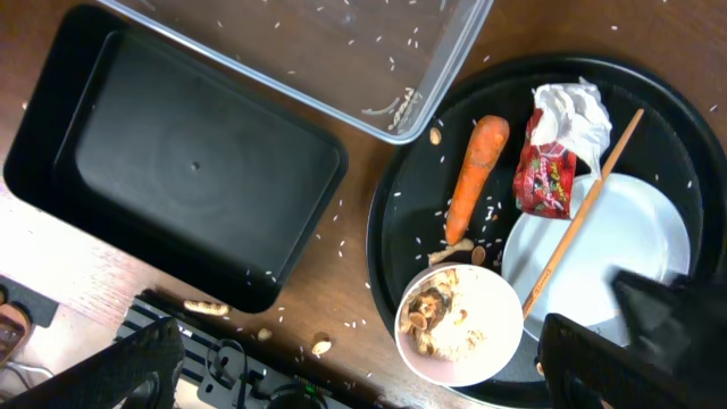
lens-to-black bin at pixel column 170, row 181 distance: 36.9 cm
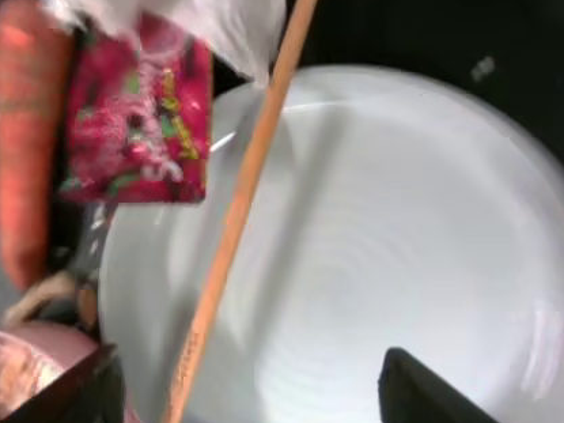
lens-to-red wrapper at pixel column 133, row 113 distance: 16.6 cm
